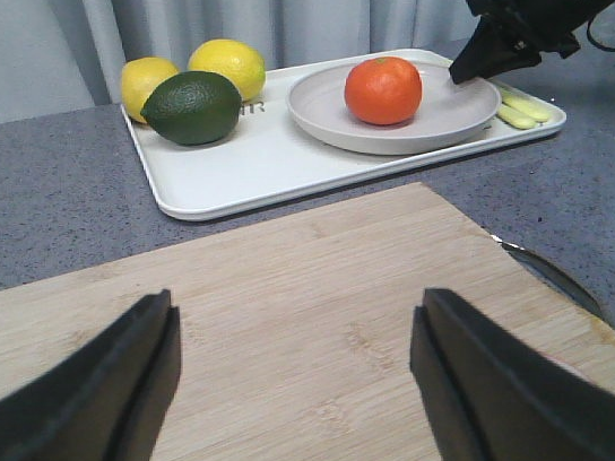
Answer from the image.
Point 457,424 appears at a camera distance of 0.10 metres.
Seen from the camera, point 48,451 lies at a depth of 0.07 metres.
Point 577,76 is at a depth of 0.63 metres.
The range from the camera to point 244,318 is 0.30 metres.
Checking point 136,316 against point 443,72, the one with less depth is point 136,316.
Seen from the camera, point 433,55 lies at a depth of 0.67 metres.
